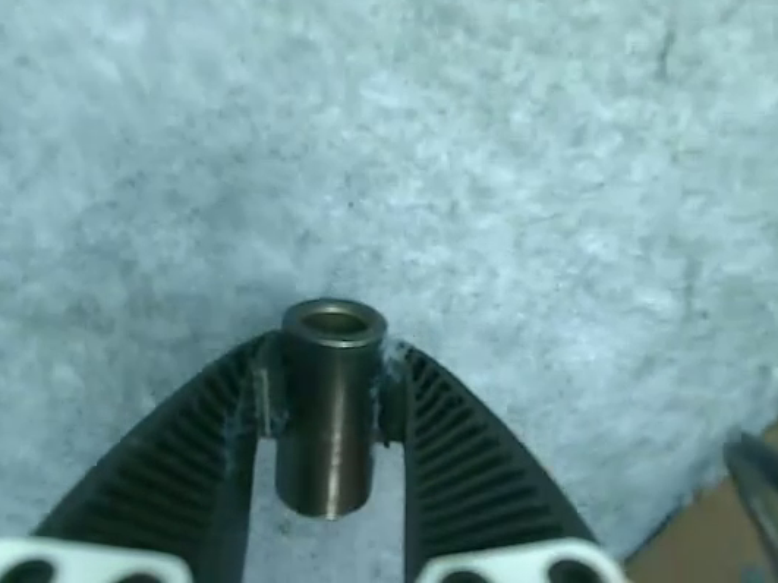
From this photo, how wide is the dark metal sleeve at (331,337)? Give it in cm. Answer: 1.6 cm
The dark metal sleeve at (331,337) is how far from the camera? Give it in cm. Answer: 11.2 cm
